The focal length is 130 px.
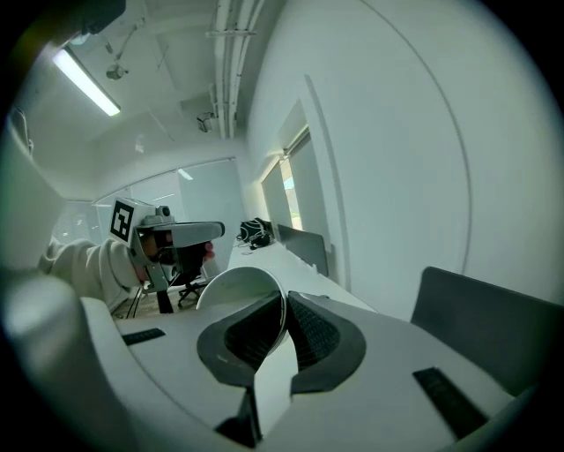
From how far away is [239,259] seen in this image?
1287 millimetres

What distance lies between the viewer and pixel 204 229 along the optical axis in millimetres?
177

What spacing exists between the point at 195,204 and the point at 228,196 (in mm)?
678

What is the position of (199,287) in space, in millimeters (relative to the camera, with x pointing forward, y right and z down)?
(2038, -1492, 1057)

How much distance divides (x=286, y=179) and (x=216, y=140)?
2.107 m

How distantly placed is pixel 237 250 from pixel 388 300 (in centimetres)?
158.2

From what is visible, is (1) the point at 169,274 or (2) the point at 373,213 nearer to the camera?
(1) the point at 169,274

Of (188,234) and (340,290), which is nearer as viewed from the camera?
(188,234)

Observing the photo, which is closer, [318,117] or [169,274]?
[169,274]

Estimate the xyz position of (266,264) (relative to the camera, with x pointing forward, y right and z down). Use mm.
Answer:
(1090, -142, 306)

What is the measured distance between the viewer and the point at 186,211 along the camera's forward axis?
7.378 feet

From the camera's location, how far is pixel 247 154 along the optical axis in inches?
99.62

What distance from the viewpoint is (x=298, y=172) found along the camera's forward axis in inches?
47.98

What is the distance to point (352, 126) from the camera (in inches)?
15.20

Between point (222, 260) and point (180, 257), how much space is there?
2.653 meters

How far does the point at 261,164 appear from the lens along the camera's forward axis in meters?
1.680

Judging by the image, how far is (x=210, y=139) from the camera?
7.454ft
